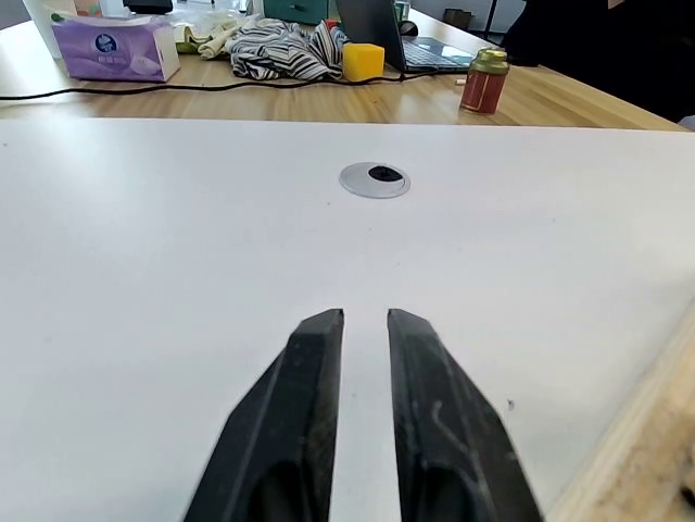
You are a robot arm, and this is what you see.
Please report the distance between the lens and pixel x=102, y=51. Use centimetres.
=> about 41.3 cm
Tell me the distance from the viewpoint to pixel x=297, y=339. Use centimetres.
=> about 7.5 cm
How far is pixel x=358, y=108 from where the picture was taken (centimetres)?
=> about 44.8 cm
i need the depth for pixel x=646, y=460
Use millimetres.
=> about 124 mm
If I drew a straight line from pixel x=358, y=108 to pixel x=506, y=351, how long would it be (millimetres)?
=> about 401 mm
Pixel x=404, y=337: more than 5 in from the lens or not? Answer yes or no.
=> no
